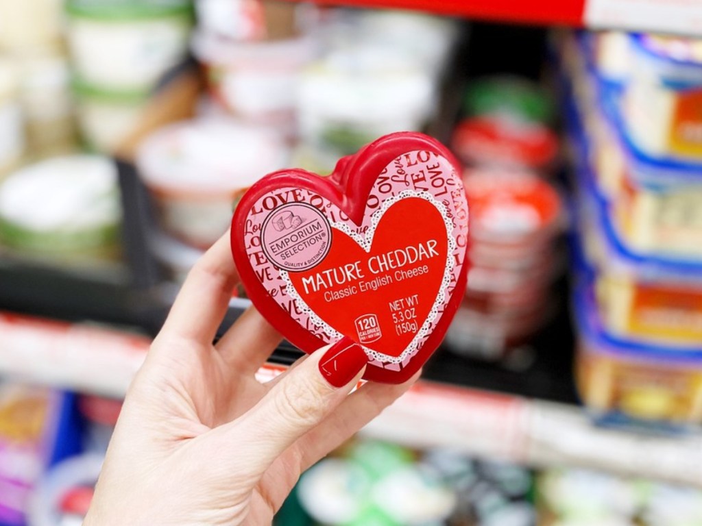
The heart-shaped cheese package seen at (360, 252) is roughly 3 inches across.
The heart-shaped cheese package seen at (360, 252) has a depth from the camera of 16 inches.
